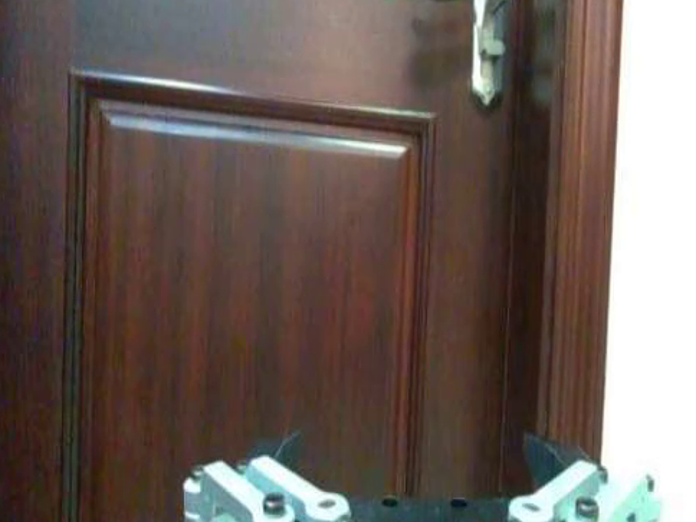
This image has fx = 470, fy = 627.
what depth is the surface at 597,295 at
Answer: 50.3 centimeters
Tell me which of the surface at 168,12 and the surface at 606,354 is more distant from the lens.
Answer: the surface at 168,12
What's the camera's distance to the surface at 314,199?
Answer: 59.6 centimeters
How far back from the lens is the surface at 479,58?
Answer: 60.7 centimeters
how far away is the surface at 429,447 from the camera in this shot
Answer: 60.4 centimeters
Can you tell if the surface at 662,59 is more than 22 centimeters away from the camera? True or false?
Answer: true
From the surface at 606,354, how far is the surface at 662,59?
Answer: 27.8 centimeters
